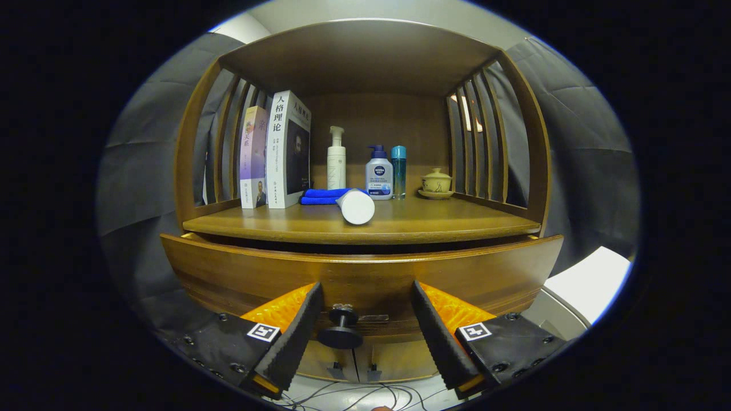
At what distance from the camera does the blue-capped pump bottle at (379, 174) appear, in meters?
0.395

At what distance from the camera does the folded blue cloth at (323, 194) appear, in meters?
0.353

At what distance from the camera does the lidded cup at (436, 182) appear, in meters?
0.404

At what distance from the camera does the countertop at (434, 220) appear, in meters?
0.224

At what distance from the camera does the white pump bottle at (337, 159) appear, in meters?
0.399

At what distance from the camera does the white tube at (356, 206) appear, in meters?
0.200

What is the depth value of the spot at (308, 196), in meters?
0.351

